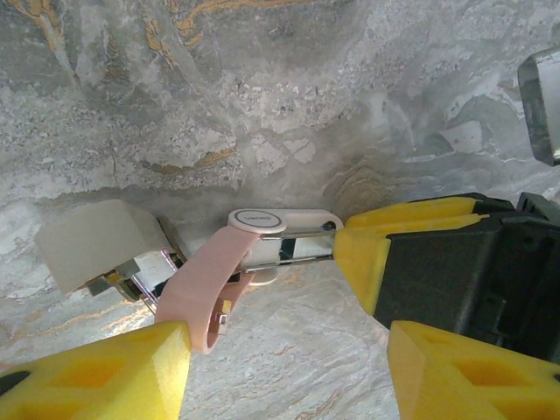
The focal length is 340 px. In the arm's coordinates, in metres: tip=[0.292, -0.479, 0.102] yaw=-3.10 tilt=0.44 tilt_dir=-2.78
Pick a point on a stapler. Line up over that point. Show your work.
Stapler: at (280, 223)
Where the gripper would land: (218, 236)
Offset right in the picture: about 0.023 m
Offset up in the picture: about 0.010 m
Picture right, in the arm's axes = (cos(yaw), sin(yaw)) = (cos(-3.10), sin(-3.10)) = (-0.999, -0.042)
Picture up, in the arm's axes = (-sin(yaw), cos(yaw)) = (0.042, -0.999)
Move = offset right * picture right + offset up * picture up = 0.023 * (-0.999, -0.042) + 0.010 * (0.042, -0.999) = (-0.023, -0.011) m
Target = tip + move = (0.292, -0.479) + (-0.023, -0.011) = (0.269, -0.490) m
Length of the move = sqrt((-0.023)^2 + (-0.011)^2) = 0.025 m
Lined up before moving (within 0.02 m)? 0.025 >= 0.02, so no
